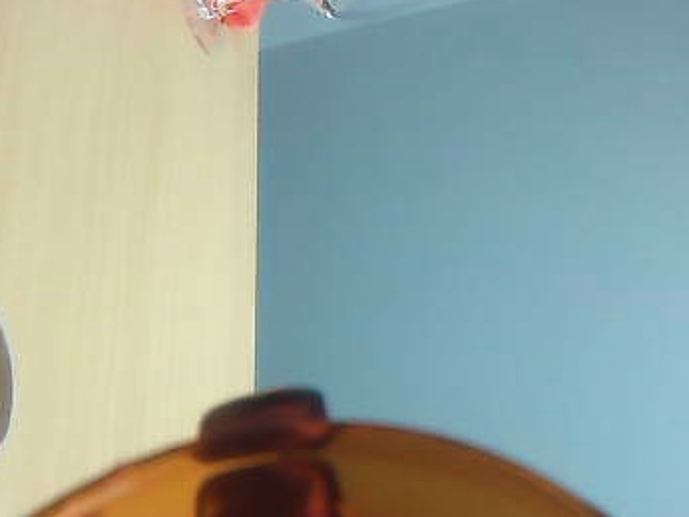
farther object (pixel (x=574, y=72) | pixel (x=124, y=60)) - Pixel (x=574, y=72)
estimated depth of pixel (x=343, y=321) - 2.12 meters
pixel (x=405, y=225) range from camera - 2.22 meters
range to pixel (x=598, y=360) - 1.86 meters
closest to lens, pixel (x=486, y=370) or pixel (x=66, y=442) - Pixel (x=66, y=442)
